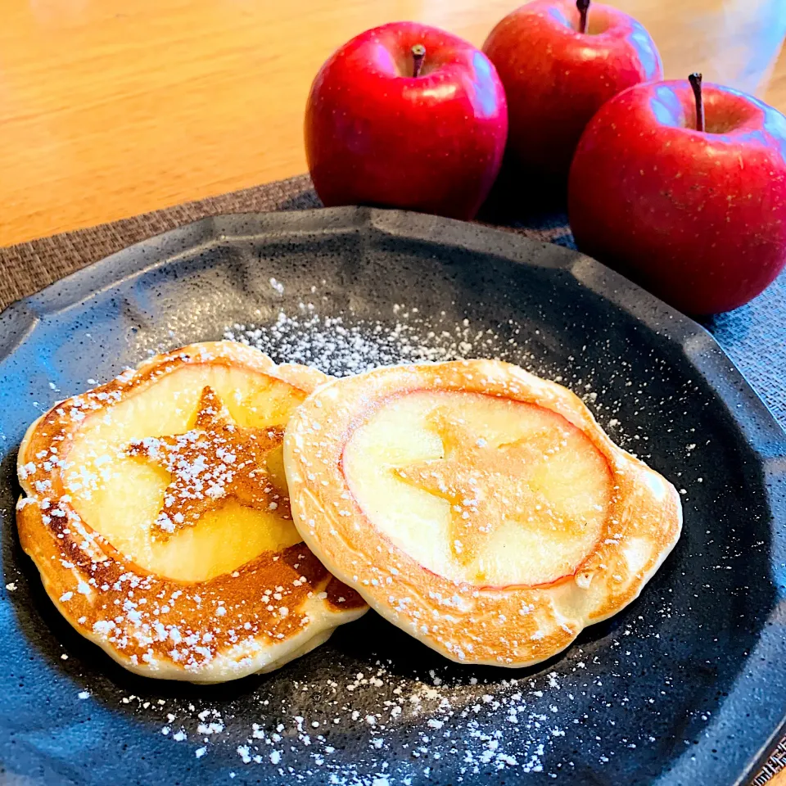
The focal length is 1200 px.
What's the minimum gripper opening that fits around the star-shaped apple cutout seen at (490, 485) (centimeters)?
About 5.8 cm
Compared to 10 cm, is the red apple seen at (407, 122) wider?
Nope
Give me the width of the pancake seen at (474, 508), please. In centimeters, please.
About 11.6 cm
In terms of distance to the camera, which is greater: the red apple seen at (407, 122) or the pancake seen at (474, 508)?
The red apple
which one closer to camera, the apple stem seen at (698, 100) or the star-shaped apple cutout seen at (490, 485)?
The star-shaped apple cutout
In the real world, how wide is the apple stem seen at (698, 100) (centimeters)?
About 0.3 cm
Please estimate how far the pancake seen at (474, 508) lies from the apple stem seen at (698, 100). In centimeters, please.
About 19.1 cm
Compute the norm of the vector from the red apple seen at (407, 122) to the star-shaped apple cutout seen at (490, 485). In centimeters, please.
About 16.1 cm
